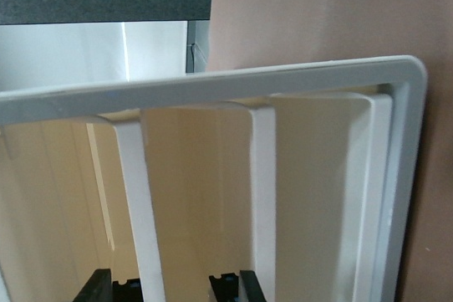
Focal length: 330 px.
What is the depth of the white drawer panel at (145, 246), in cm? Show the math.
Real span ≈ 1.1 cm
Edges: (135, 248), (157, 245)
Span in pixels = √((157 - 135)² + (248 - 245)²) = 22 px
Depth = focal length · real span / span in pixels = 330 · 1.1 / 22 = 16.5 cm
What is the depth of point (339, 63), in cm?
15.6
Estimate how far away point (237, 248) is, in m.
0.234
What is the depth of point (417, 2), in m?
0.177
